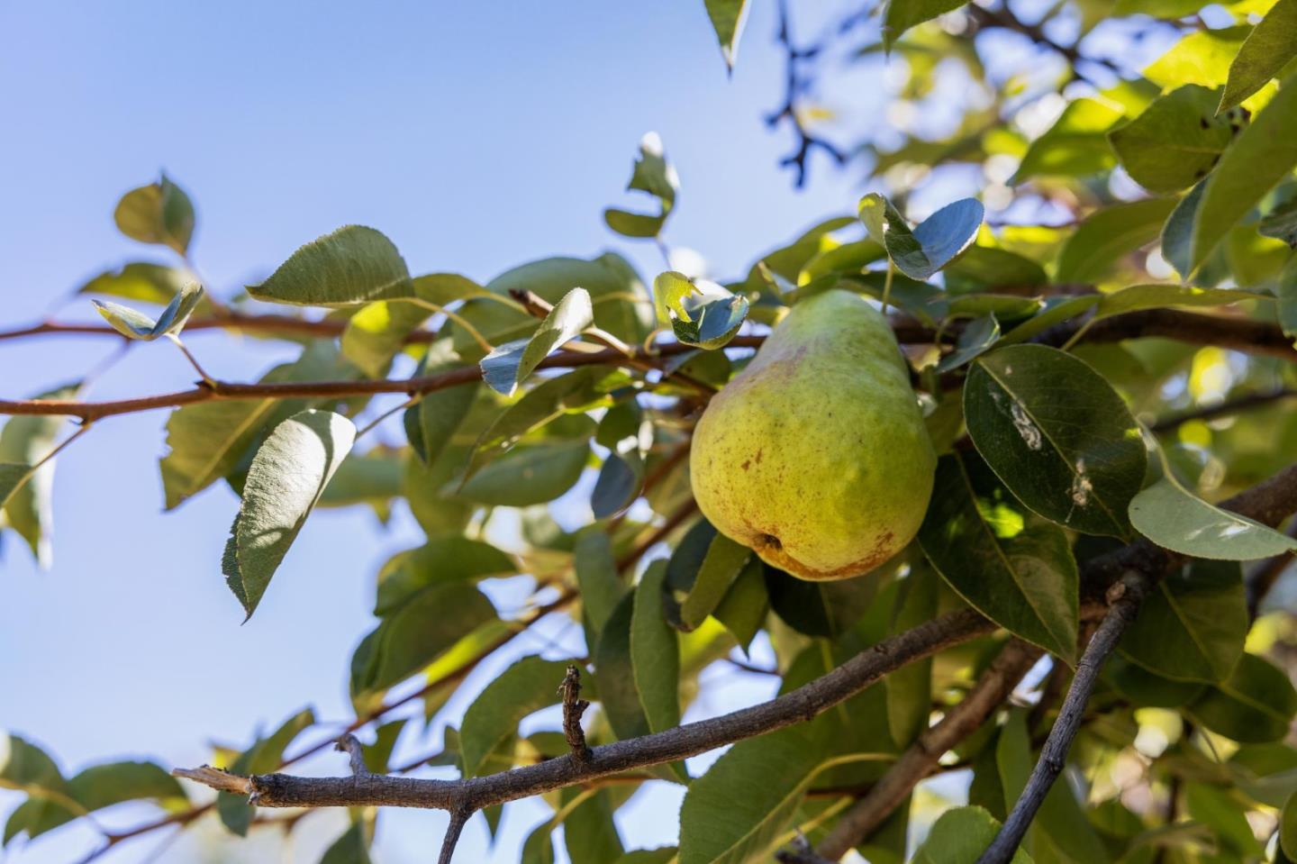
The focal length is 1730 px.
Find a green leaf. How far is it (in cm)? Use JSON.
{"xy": [280, 498], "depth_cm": 52.9}
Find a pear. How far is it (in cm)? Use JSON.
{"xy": [817, 445], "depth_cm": 53.2}
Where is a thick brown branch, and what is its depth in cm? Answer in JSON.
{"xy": [636, 746], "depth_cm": 49.4}
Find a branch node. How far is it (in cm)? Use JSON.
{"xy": [574, 713], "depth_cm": 47.4}
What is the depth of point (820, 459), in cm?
53.0
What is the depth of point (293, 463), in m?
0.541
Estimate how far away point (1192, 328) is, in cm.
68.9
